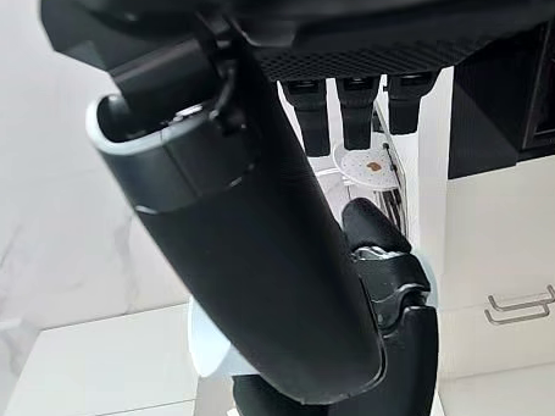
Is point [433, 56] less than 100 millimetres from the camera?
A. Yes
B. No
A. Yes
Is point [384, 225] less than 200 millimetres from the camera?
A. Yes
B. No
A. Yes
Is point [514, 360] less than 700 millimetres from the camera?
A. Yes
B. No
B. No
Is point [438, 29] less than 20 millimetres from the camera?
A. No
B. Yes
A. No
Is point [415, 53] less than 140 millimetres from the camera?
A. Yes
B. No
A. Yes
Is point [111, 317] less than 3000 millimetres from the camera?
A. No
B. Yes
B. Yes
